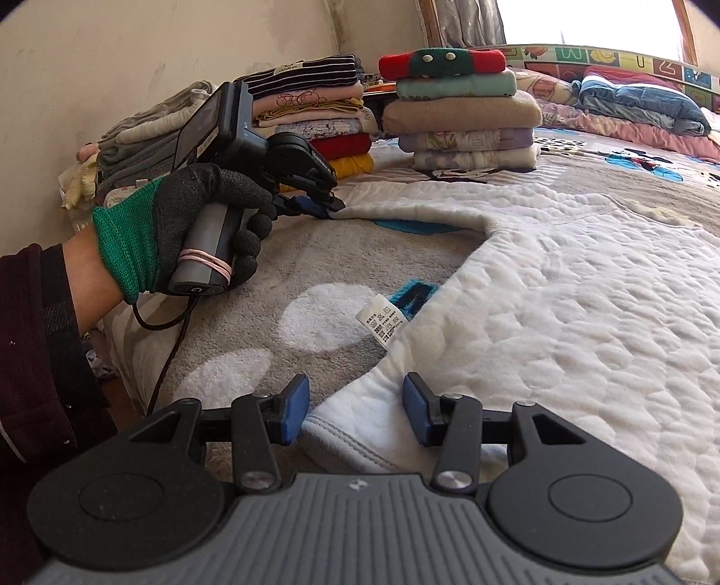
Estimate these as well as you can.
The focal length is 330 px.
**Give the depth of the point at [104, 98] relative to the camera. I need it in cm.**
103.8 cm

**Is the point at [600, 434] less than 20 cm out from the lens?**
Yes

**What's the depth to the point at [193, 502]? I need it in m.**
0.046 m

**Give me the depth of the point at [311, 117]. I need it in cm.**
47.9 cm

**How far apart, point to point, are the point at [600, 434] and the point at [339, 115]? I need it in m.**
0.535 m

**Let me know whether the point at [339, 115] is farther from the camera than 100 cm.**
No

